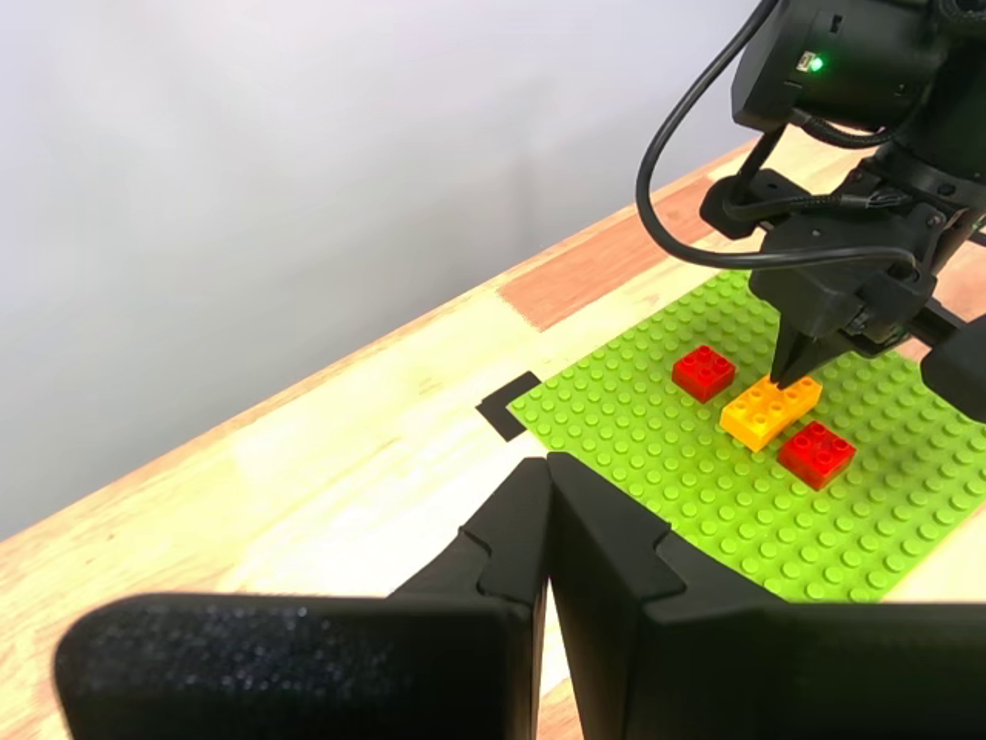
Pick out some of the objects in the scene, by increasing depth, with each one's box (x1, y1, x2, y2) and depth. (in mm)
- red lego brick: [780, 421, 857, 490]; 384 mm
- green lego baseplate: [511, 271, 986, 601]; 388 mm
- red lego brick: [673, 345, 735, 404]; 443 mm

